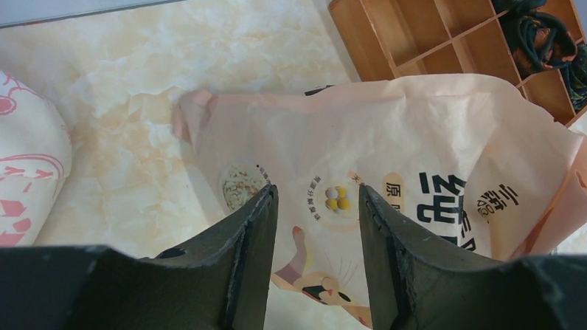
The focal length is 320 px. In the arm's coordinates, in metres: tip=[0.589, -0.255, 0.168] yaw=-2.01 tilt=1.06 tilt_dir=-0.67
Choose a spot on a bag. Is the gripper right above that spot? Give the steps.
Bag: at (35, 145)
Where the gripper would land: (291, 195)
Offset right in the image: about -0.138 m
Offset up in the image: about 0.027 m
Image right, in the arm's axes = (cos(yaw), sin(yaw)) = (cos(-2.01), sin(-2.01)) = (-0.425, -0.905)
Image up, in the arm's axes = (-sin(yaw), cos(yaw)) = (0.905, -0.425)
Move = offset right * image right + offset up * image up = -0.138 * (-0.425, -0.905) + 0.027 * (0.905, -0.425) = (0.083, 0.113) m
Target = tip + move = (0.589, -0.255) + (0.083, 0.113) = (0.672, -0.142) m
Length of the move = sqrt(0.083^2 + 0.113^2) = 0.140 m
Lined up (within 0.02 m)? 0.140 >= 0.02, so no
